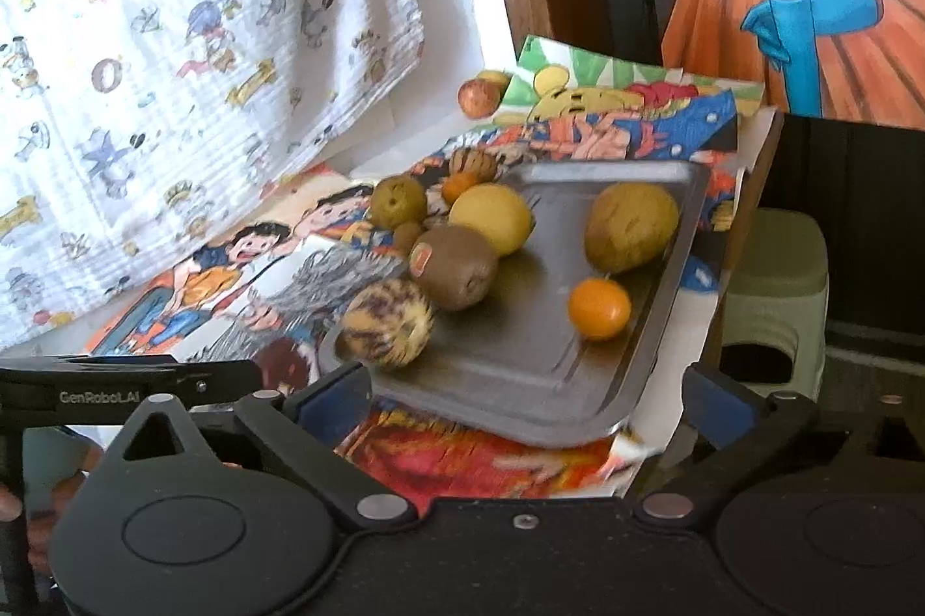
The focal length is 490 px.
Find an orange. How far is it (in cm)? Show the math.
Pixel: (599, 309)
Endpoints: (583, 280), (616, 337)
Size in the image = √((616 - 583)² + (337 - 280)²) = 66 px
Actual size ≈ 3.6 cm
Distance from the camera = focal length × actual size / size in the image = 490 × 3.6 / 66 = 26.7 cm
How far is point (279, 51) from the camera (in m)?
0.468
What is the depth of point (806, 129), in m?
0.765
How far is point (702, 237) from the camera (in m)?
0.336
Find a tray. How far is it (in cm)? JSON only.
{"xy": [521, 387], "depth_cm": 24.8}
